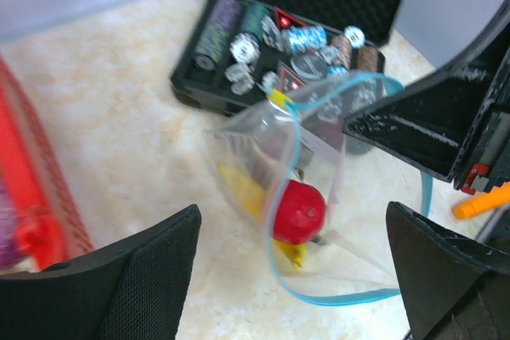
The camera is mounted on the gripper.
Is the red basket at [51, 236] offset to the left relative to the end effector? (Y/N)

Y

From the gripper's fingertips, is the purple onion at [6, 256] farther than 0.46m away in a straight line? (Y/N)

N

